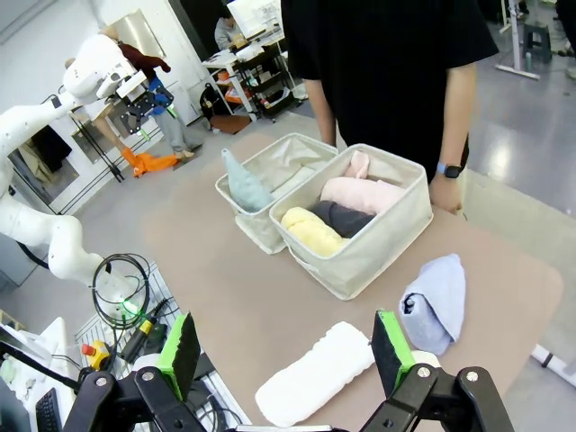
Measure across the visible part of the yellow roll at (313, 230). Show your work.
Physical size ~ 6.7 cm
Edges: (302, 244), (322, 220)
Size in pixels = sqrt((322 - 302)**2 + (244 - 220)**2) = 31 px
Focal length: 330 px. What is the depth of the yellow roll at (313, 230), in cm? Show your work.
Distance = focal length * physical size / size in pixels = 330 * 6.7 / 31 = 71.3 cm
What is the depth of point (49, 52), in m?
2.85
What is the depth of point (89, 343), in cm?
100.5
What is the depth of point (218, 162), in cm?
121.8
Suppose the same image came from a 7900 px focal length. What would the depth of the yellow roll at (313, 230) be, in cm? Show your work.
Distance = focal length * physical size / size in pixels = 7900 * 6.7 / 31 = 1707.4 cm
